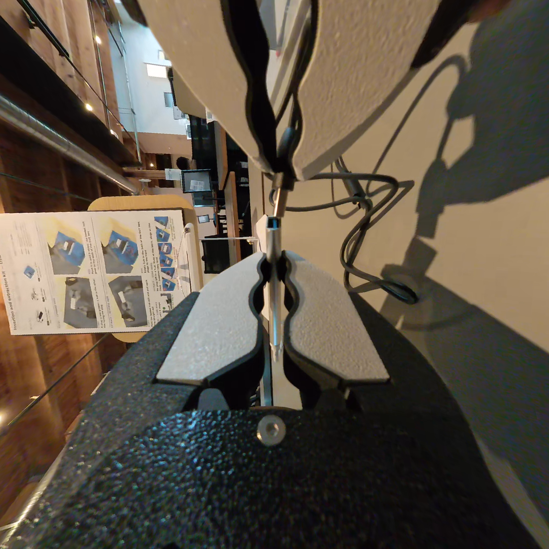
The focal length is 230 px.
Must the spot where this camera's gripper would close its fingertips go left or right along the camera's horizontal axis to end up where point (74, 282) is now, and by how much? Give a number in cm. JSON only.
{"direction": "left", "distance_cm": 46.1}

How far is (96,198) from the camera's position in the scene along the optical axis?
15.554 ft

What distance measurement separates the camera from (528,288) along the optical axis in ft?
0.284

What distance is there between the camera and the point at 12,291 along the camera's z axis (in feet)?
1.758

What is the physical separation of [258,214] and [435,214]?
0.461m

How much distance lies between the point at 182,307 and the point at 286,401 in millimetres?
424

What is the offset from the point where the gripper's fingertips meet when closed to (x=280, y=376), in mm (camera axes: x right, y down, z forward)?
(14, 218, 323)

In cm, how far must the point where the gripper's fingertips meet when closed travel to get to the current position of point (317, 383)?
8.8

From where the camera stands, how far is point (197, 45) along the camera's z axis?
56mm

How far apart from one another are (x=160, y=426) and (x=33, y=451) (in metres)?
4.892

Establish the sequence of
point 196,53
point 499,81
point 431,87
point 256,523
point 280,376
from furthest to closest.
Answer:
point 280,376
point 431,87
point 499,81
point 196,53
point 256,523

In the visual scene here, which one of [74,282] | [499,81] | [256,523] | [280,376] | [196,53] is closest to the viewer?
[256,523]

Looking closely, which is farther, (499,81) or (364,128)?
(499,81)

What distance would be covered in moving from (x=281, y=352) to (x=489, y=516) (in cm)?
41.6

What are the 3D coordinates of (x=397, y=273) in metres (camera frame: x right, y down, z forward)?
(0.079, -0.001, 0.148)

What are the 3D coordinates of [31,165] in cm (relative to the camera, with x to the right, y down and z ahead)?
(-364.5, -163.0, 346.1)

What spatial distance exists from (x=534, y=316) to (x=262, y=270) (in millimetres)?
108

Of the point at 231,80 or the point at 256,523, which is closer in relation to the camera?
the point at 256,523

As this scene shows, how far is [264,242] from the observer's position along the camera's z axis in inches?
19.49

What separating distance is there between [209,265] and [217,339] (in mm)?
2961

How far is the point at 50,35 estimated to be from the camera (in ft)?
11.623

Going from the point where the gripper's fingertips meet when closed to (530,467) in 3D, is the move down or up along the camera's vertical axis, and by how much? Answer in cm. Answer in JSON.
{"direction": "down", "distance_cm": 8.7}

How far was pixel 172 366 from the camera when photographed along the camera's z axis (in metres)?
0.066

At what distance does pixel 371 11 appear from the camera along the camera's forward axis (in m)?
0.043

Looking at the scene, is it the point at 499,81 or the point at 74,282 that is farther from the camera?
the point at 74,282

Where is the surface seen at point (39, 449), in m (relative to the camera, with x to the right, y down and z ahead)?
(-3.109, 2.309, 3.041)

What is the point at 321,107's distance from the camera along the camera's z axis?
0.200 ft
